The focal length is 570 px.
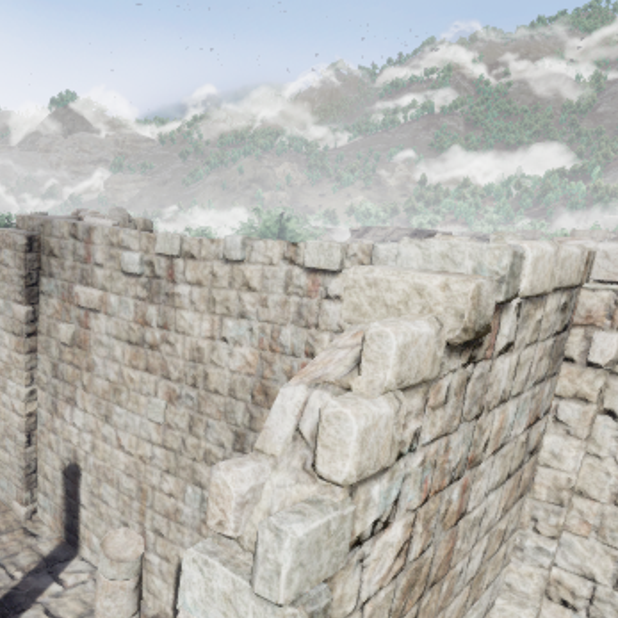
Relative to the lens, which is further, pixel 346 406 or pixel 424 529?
pixel 424 529

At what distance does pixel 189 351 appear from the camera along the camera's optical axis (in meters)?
9.18

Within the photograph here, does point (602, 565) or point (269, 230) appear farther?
point (269, 230)

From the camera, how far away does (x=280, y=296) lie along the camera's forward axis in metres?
8.17

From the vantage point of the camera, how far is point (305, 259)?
25.7 feet

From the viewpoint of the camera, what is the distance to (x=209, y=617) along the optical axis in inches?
107

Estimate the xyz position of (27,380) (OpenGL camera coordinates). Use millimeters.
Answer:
(-6073, -1531, -11364)

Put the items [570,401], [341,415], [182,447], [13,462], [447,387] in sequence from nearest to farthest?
[341,415], [447,387], [570,401], [182,447], [13,462]

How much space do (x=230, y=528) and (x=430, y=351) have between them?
4.74ft

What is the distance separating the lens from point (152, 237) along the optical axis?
955 cm

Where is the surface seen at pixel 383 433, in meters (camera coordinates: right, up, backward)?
(0.36, -0.64, -2.94)

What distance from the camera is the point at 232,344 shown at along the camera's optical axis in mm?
8666

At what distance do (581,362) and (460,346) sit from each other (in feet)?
9.05

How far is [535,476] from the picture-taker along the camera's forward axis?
6.15 metres

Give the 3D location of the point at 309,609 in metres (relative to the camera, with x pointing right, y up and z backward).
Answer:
(-0.01, -1.40, -2.58)

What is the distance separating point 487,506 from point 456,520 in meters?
0.72

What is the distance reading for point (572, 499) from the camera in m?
6.23

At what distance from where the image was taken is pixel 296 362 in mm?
8036

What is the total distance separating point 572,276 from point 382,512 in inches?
123

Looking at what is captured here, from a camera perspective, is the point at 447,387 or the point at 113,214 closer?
the point at 447,387

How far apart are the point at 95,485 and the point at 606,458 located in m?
8.70

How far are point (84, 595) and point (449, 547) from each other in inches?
334

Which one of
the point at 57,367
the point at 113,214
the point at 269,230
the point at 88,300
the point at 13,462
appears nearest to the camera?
the point at 88,300
